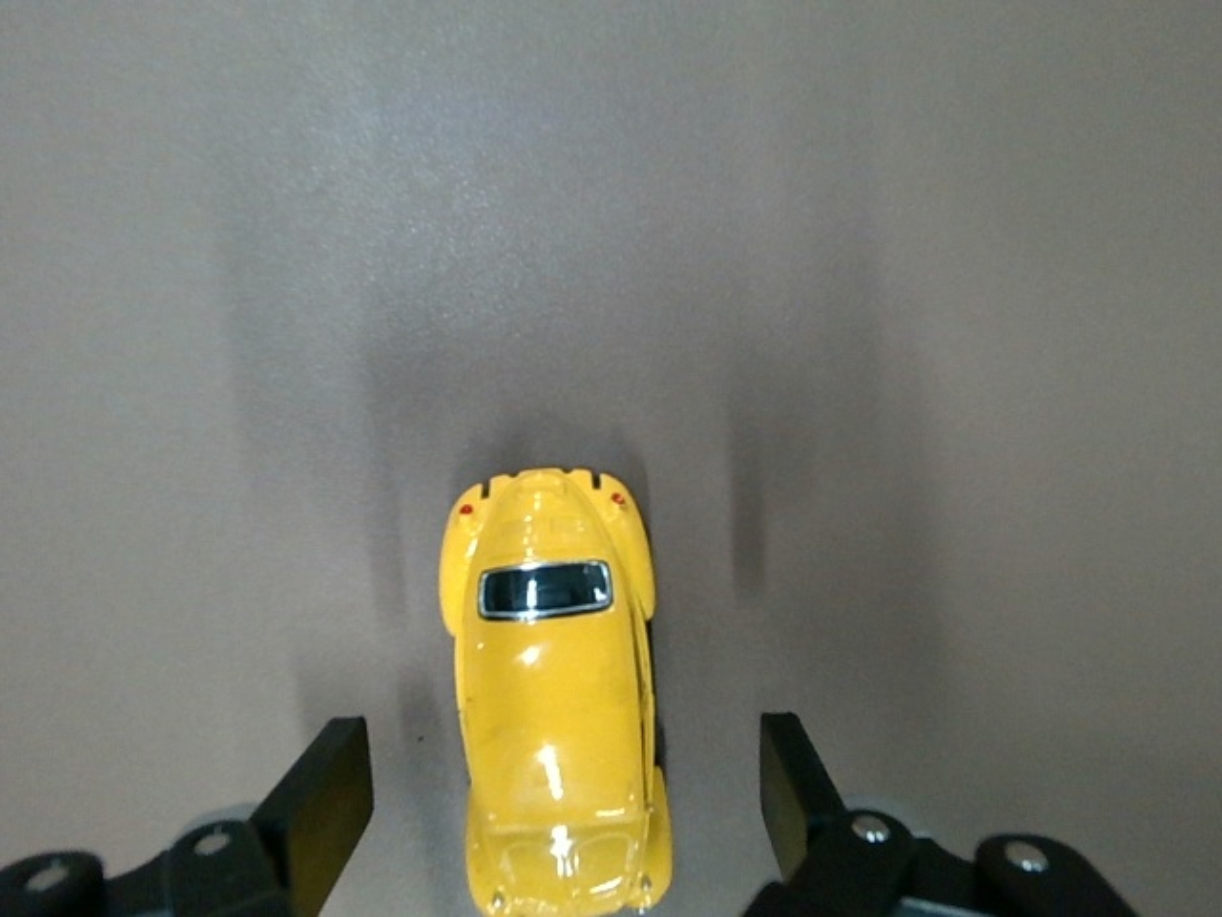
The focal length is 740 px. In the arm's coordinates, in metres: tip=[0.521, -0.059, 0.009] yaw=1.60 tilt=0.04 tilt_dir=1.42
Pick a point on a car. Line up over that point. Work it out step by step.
Car: pixel (554, 707)
Where the gripper would land: (566, 730)
Offset right in the image: about -0.003 m
Offset up in the image: about 0.012 m
Image right, in the arm's axes = (cos(yaw), sin(yaw)) = (cos(1.60), sin(1.60)) = (-0.029, 1.000)
Image up, in the arm's axes = (-sin(yaw), cos(yaw)) = (-1.000, -0.029)
Move = offset right * image right + offset up * image up = -0.003 * (-0.029, 1.000) + 0.012 * (-1.000, -0.029) = (-0.012, -0.003) m
New position = tip + move = (0.521, -0.059) + (-0.012, -0.003) = (0.509, -0.062) m
Length of the move = sqrt((-0.012)^2 + (-0.003)^2) = 0.012 m
Lined up before moving (within 0.02 m)? 0.012 < 0.02, so yes
